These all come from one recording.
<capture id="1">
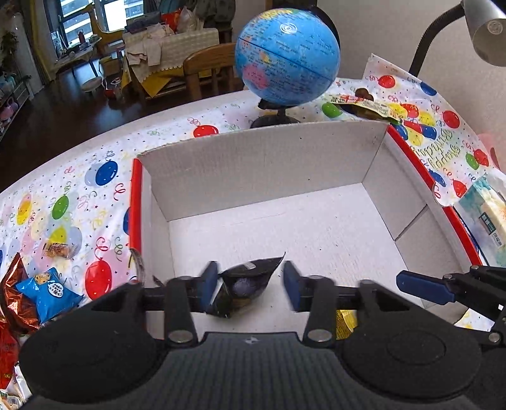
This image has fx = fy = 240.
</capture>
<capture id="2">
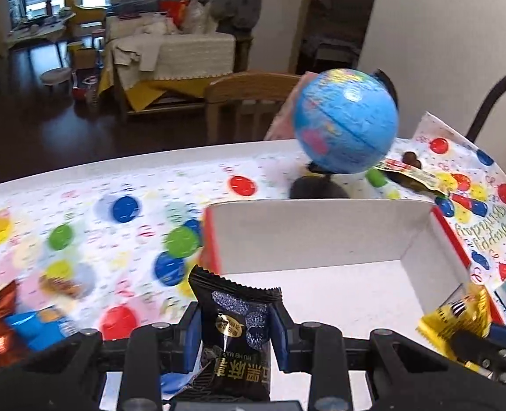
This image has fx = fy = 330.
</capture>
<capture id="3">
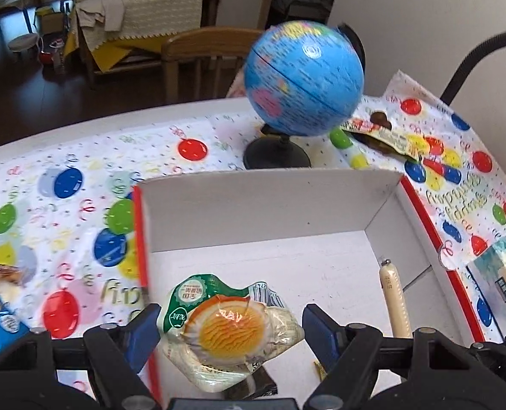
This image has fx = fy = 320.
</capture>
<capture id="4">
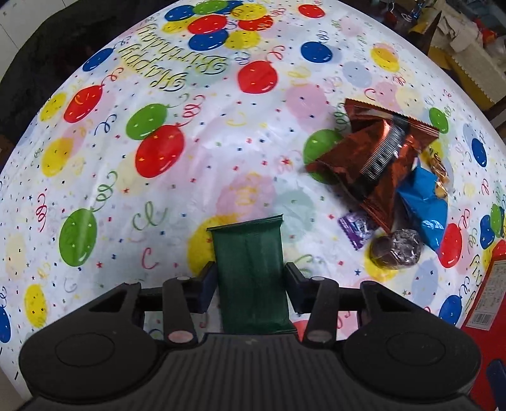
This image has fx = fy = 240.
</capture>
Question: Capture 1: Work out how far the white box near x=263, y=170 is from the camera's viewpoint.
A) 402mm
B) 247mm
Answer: B

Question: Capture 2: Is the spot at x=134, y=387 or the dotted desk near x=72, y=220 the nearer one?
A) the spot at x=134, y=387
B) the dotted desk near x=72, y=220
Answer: A

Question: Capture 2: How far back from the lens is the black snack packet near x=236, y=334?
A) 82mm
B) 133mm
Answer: B

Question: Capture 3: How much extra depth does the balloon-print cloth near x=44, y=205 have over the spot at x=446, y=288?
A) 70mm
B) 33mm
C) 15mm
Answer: A

